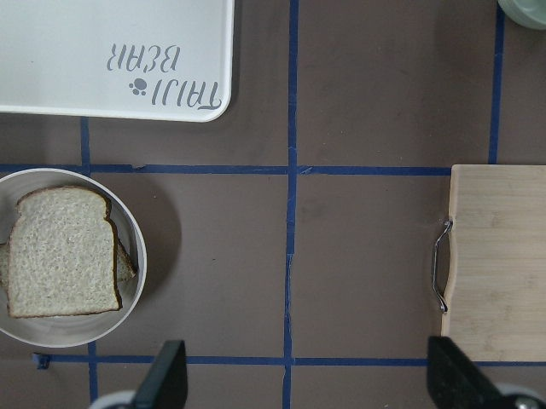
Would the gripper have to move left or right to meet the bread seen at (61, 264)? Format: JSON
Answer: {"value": "left"}
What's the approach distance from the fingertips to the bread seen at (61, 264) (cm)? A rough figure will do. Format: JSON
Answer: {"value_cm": 27}
